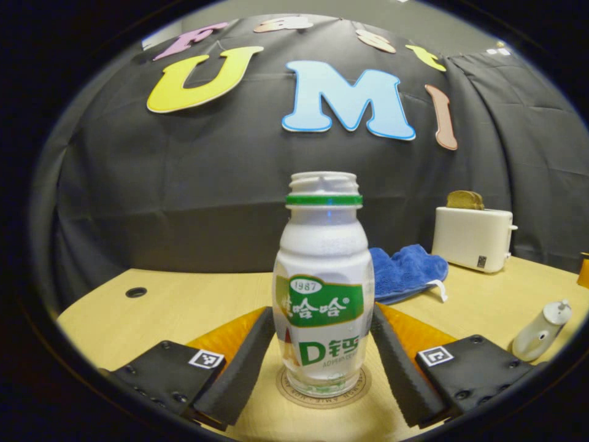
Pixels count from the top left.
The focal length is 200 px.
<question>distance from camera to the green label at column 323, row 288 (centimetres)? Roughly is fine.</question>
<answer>8 centimetres, roughly.</answer>
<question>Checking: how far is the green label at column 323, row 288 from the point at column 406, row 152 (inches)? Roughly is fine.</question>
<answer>Just about 17 inches.</answer>
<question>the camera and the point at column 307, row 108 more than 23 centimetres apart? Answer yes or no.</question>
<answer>yes</answer>
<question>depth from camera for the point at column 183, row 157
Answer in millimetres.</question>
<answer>About 365 millimetres.</answer>
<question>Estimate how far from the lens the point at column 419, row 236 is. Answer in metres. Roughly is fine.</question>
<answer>The camera is 0.40 metres from the point at column 419, row 236.</answer>
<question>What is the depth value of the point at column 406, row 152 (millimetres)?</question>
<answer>Its depth is about 379 millimetres.</answer>
